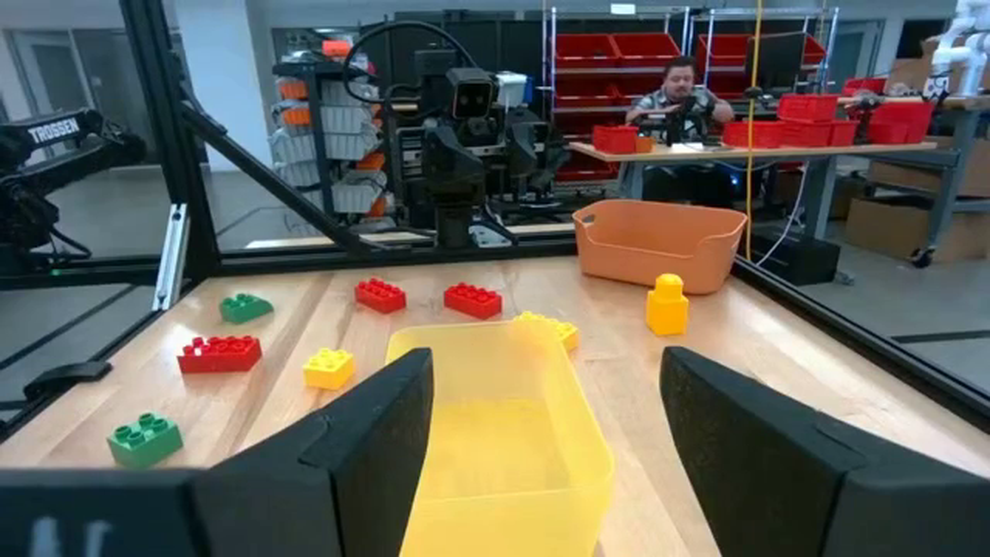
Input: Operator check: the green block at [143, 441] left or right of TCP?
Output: left
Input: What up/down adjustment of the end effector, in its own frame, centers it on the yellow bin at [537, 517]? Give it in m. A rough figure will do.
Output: 0.13 down
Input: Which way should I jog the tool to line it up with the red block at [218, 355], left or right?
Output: left
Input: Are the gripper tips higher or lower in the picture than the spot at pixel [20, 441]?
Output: higher
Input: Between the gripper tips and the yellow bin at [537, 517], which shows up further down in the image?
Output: the yellow bin at [537, 517]
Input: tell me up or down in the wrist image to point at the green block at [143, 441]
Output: down
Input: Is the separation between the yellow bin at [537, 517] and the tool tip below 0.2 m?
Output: yes
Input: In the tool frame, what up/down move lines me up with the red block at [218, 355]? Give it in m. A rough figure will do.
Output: 0.16 down
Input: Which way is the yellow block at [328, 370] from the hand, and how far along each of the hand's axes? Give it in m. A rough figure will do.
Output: 0.15 to the left, 0.16 down, 0.27 forward
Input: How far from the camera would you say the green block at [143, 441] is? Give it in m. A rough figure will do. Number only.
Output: 0.34
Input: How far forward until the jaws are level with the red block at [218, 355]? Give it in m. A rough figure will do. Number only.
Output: 0.30
